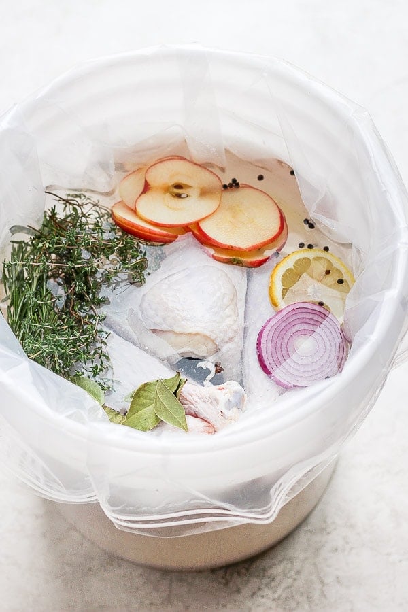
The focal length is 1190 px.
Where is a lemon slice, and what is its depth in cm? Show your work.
Pixel: (311, 281)
Edges: (270, 277), (353, 283)
Apparent span = sqrt((353 - 270)^2 + (283 - 277)^2) = 83 px
Physical span ≈ 7.2 cm
Distance from the camera = focal length * physical span / apparent span = 1190 * 7.2 / 83 = 103.2 cm
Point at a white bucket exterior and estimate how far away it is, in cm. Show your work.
Pixel: (195, 543)
Edges: (91, 541), (315, 504)
Apparent span = sqrt((315 - 91)^2 + (541 - 504)^2) = 227 px
Physical span ≈ 18.7 cm
Distance from the camera = focal length * physical span / apparent span = 1190 * 18.7 / 227 = 98.0 cm
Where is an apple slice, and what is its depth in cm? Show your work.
Pixel: (242, 220)
Edges: (195, 233), (281, 211)
Apparent span = sqrt((281 - 195)^2 + (233 - 211)^2) = 89 px
Physical span ≈ 7.9 cm
Distance from the camera = focal length * physical span / apparent span = 1190 * 7.9 / 89 = 105.6 cm
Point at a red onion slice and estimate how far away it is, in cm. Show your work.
Pixel: (301, 345)
Edges: (258, 358), (343, 333)
Apparent span = sqrt((343 - 258)^2 + (358 - 333)^2) = 89 px
Physical span ≈ 7.3 cm
Distance from the camera = focal length * physical span / apparent span = 1190 * 7.3 / 89 = 97.6 cm
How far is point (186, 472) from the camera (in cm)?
83.1
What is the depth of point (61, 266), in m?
1.014
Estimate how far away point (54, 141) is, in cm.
103.0
